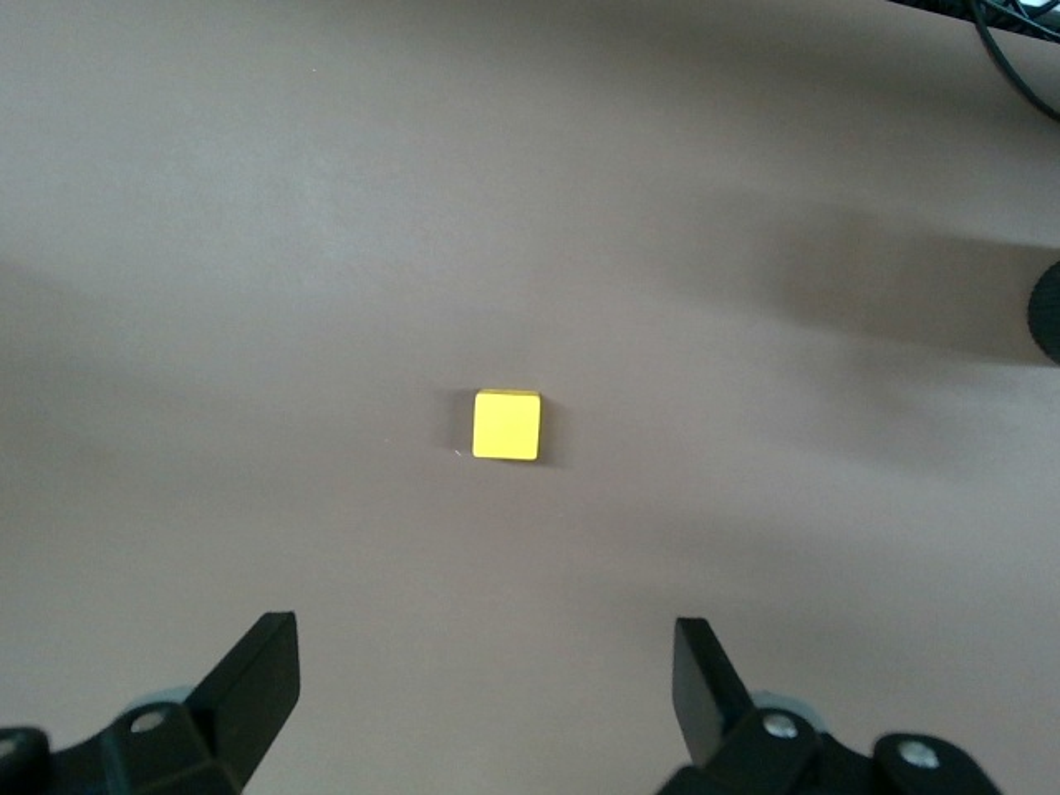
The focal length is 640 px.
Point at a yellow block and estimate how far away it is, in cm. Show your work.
Position in the image: (505, 414)
Edges: (505, 457), (508, 391)
Span in the image = √((508 - 505)² + (457 - 391)²) = 66 px
Real span ≈ 4.9 cm
Distance from the camera = focal length × real span / span in the image = 640 × 4.9 / 66 = 47.5 cm
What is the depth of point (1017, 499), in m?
0.53
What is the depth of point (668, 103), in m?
0.51
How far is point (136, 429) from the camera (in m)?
0.55
